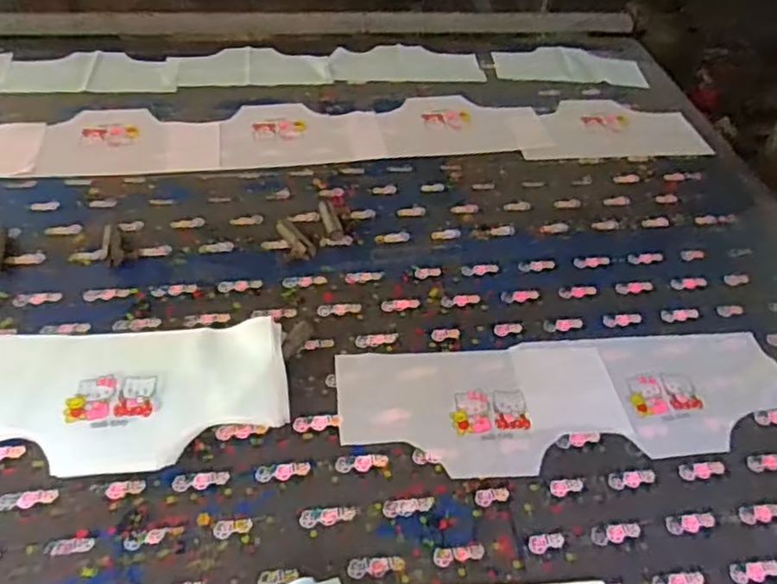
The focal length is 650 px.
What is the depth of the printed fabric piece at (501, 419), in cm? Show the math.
Opposite edges: (339, 421), (621, 404)
Real size ≈ 29.7 cm
Size in pixels = sqrt((621 - 339)^2 + (421 - 404)^2) = 283 px
Distance = focal length * real size / size in pixels = 650 * 29.7 / 283 = 68.2 cm
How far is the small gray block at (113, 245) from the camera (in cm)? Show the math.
Opposite edges: (112, 224), (116, 267)
Real size ≈ 5.2 cm
Size in pixels = sqrt((116 - 112)^2 + (267 - 224)^2) = 43 px
Distance = focal length * real size / size in pixels = 650 * 5.2 / 43 = 78.6 cm
